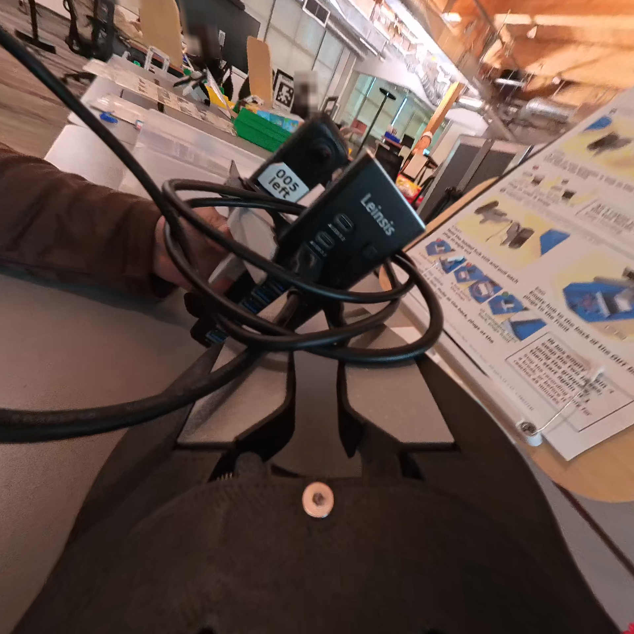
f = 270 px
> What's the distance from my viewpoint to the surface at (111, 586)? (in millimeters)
approximately 40 mm
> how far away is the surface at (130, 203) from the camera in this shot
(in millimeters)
approximately 246 mm
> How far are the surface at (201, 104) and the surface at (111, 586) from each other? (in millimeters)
approximately 1693 mm
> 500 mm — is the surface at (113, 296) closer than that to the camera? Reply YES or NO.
YES
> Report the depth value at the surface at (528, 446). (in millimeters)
approximately 254 mm
